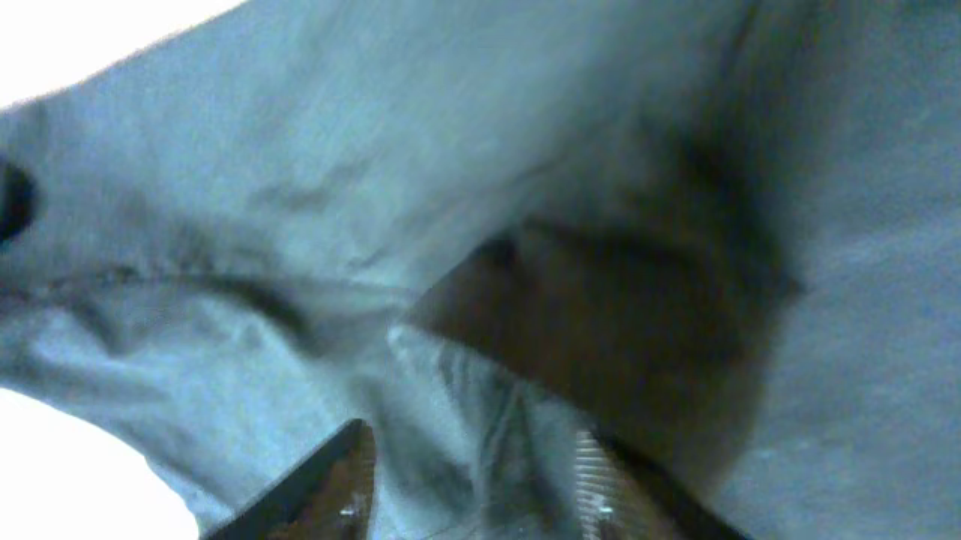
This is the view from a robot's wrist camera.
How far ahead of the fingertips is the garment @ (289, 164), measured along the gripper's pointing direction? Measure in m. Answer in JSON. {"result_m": 0.103}
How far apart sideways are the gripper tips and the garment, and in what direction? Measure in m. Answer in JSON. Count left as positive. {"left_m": 0.068}
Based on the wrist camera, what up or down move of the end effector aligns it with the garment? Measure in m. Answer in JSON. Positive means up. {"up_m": 0.032}
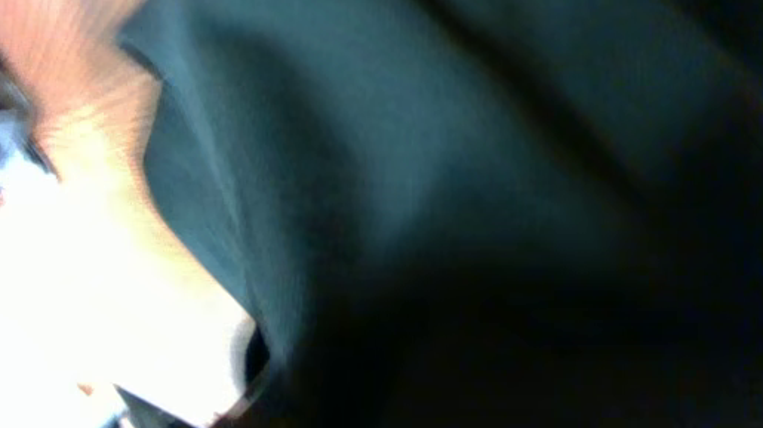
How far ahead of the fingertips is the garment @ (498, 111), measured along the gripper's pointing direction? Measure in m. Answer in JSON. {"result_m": 0.071}
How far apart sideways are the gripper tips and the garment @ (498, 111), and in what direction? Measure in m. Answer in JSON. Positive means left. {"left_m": -0.043}
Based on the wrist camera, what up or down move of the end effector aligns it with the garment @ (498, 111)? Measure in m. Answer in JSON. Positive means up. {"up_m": 0.023}
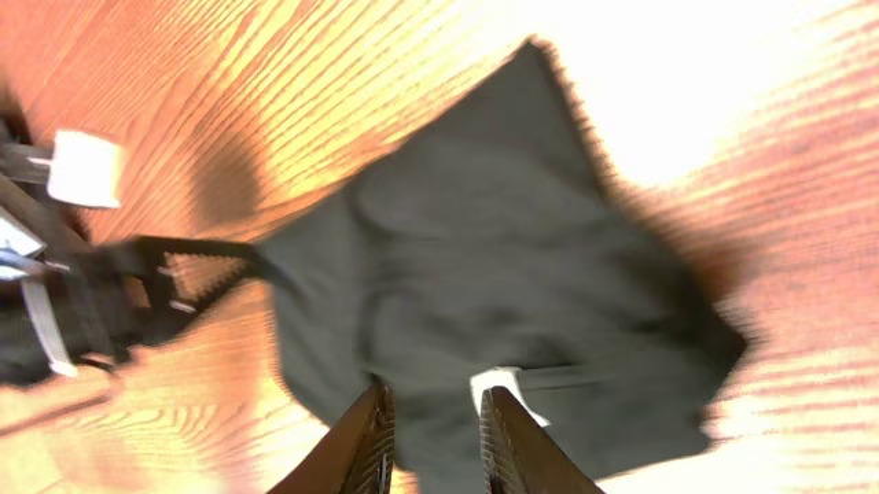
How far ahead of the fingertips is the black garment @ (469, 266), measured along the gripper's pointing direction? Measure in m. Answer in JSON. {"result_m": 0.168}
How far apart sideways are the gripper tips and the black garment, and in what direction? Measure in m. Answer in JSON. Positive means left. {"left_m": -0.019}
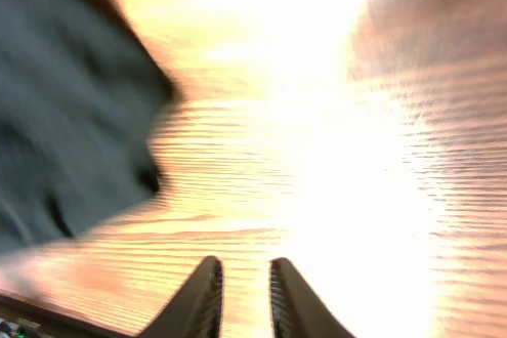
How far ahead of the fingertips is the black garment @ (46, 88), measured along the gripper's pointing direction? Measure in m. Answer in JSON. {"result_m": 0.103}
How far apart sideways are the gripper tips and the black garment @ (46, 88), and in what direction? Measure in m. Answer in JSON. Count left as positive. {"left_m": 0.107}
